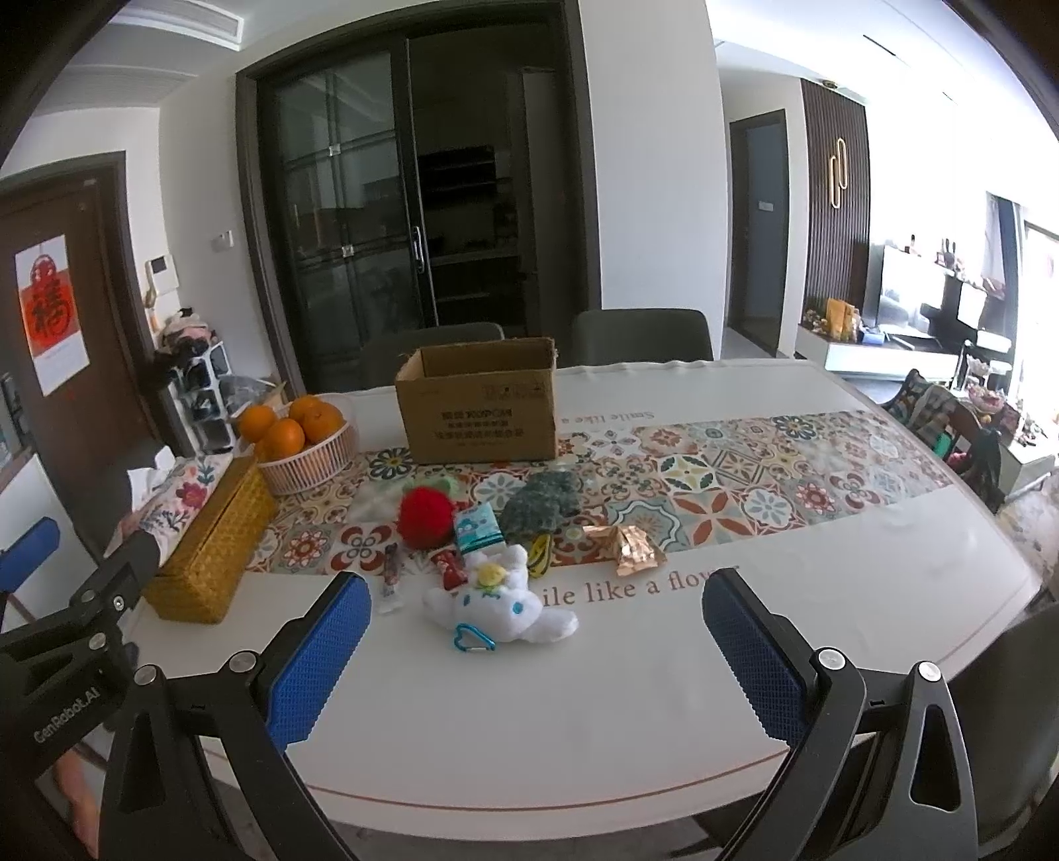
Query: Judging from the image, how far is the white plush toy located at [498, 602] from the red fluffy pom-pom located at [424, 518]? Give it in centimeters.
Result: 16.0 cm
Query: What's the actual width across the brown cardboard box located at [472, 402]? Give it in centimeters.
Result: 22.5 cm
Query: How wide is the red fluffy pom-pom located at [424, 518], so I know how far to open the claw? Give it in centimeters.
Result: 6.8 cm
Query: Give an estimate of the distance between the brown cardboard box located at [472, 402] and the gold wrapper located at [630, 545]. Give it in centimeters.
Result: 29.3 cm
